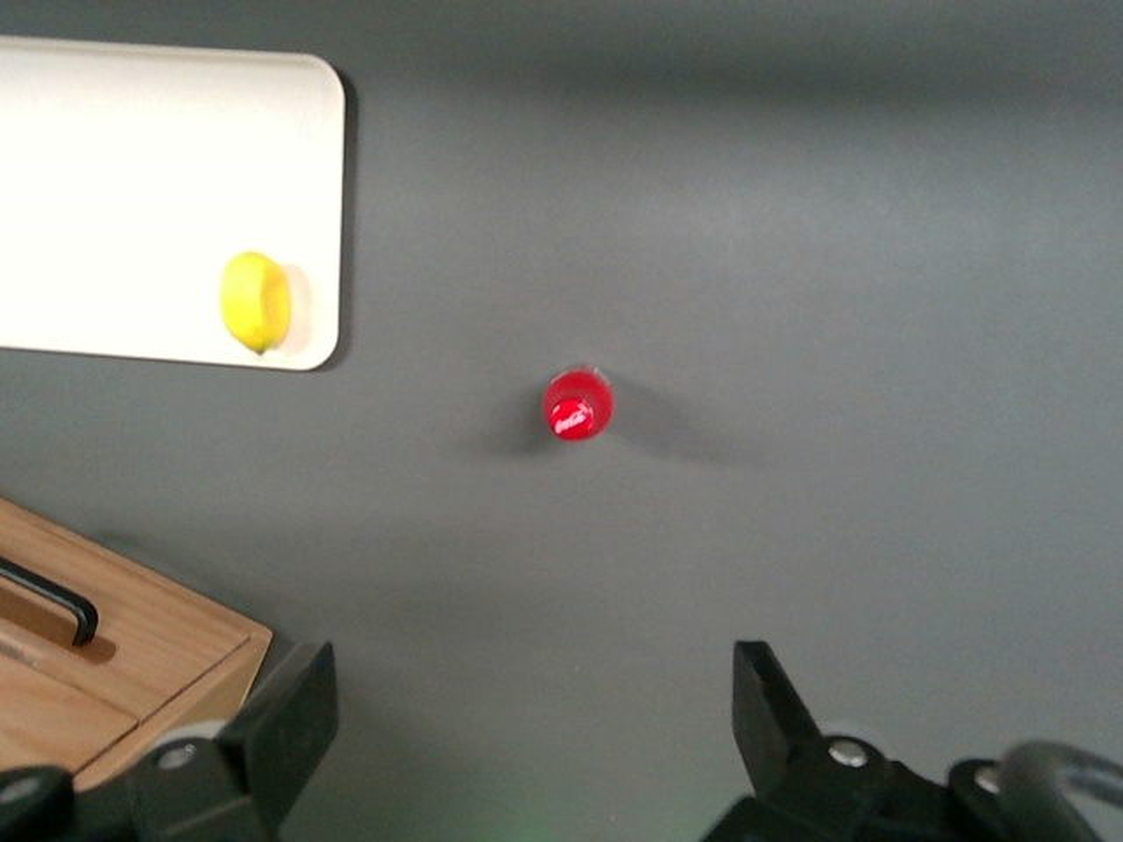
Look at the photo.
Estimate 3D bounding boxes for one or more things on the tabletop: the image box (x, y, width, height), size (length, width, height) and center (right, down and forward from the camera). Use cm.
1. red bottle: [542, 367, 72, 75], [4.6, 4.3, 15.4], [1.5, -1.9, 52.3] cm

